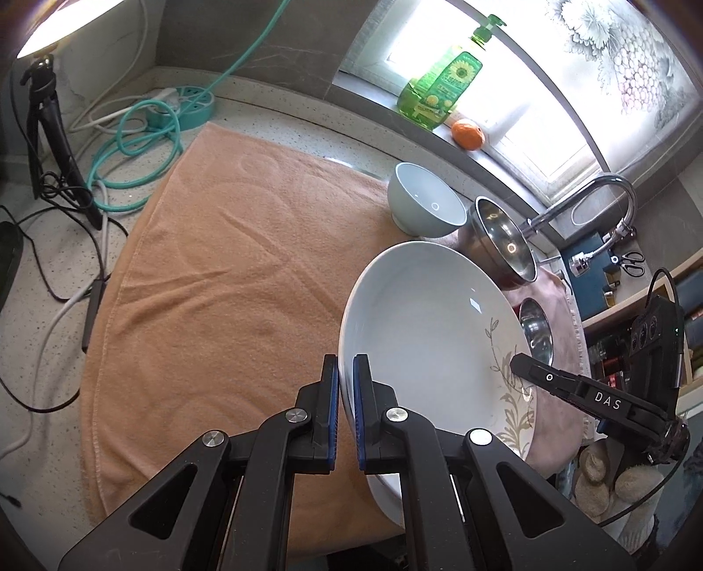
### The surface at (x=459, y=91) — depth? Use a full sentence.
The surface at (x=459, y=91) appears at a camera distance of 34.8 centimeters.

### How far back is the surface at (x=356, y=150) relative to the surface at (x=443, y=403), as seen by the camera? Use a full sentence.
The camera's distance to the surface at (x=356, y=150) is greater than its distance to the surface at (x=443, y=403) by 27.8 centimeters.

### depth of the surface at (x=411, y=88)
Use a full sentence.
The surface at (x=411, y=88) sits 38.9 centimeters from the camera.

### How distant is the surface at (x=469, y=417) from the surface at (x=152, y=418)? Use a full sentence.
The actual distance between the surface at (x=152, y=418) and the surface at (x=469, y=417) is close to 22.9 centimeters.

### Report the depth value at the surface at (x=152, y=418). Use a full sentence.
In this image, the depth of the surface at (x=152, y=418) is roughly 14.2 centimeters.

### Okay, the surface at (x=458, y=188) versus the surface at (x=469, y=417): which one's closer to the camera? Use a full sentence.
Weighing the surface at (x=458, y=188) against the surface at (x=469, y=417) for camera distance, the nearer is the surface at (x=469, y=417).

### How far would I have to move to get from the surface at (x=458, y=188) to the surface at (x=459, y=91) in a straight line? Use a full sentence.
Going straight from the surface at (x=458, y=188) to the surface at (x=459, y=91) covers 23.2 centimeters.

